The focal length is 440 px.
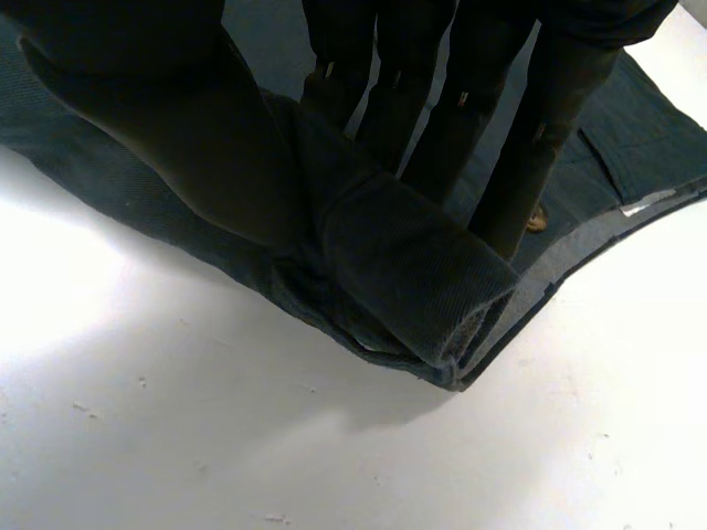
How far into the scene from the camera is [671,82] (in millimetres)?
433

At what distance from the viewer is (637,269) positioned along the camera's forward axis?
253 mm

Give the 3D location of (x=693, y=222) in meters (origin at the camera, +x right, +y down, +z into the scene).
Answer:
(0.236, -0.027, 0.296)

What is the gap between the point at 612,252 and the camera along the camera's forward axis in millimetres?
253

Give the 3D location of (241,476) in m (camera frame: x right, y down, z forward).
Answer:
(-0.033, 0.066, 0.133)

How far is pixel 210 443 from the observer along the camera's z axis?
134 millimetres

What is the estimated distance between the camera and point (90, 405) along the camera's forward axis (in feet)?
0.426

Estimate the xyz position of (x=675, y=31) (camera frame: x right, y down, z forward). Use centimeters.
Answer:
(38.1, -26.9, 50.5)

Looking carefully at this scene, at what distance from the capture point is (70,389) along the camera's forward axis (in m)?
0.130

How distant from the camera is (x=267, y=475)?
0.135 m

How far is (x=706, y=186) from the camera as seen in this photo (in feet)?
1.053

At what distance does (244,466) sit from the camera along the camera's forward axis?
0.134 metres
